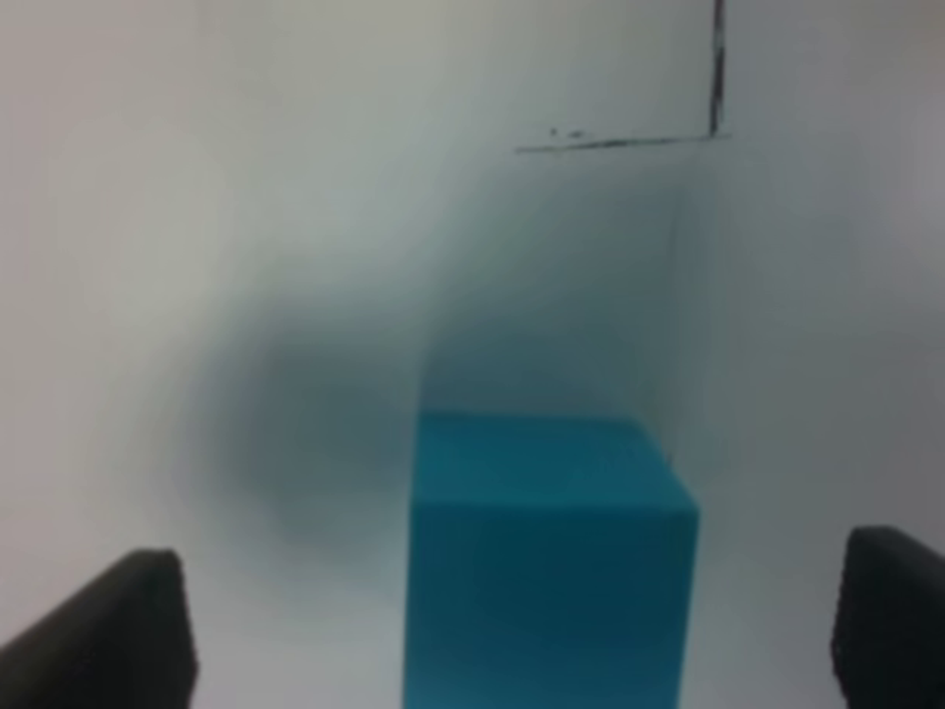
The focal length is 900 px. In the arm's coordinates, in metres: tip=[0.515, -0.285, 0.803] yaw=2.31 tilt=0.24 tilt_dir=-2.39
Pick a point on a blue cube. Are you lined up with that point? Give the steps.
Blue cube: at (555, 525)
Going straight down, the gripper lands at: (492, 566)
Gap right in the image ≈ 0.008 m
Gap up in the image ≈ 0.006 m
Image right, in the arm's axes = (cos(yaw), sin(yaw)) = (cos(2.31), sin(2.31)) = (-0.674, 0.739)
Image up, in the arm's axes = (-sin(yaw), cos(yaw)) = (-0.739, -0.674)
Move = gap right × image right + gap up × image up = 0.008 × (-0.674, 0.739) + 0.006 × (-0.739, -0.674) = (-0.010, 0.002) m
Goal = tip + move = (0.515, -0.285) + (-0.010, 0.002) = (0.505, -0.283) m
Length of the move = √((-0.010)² + 0.002²) = 0.010 m
Lined up (within 0.02 m)? 0.010 < 0.02, so yes
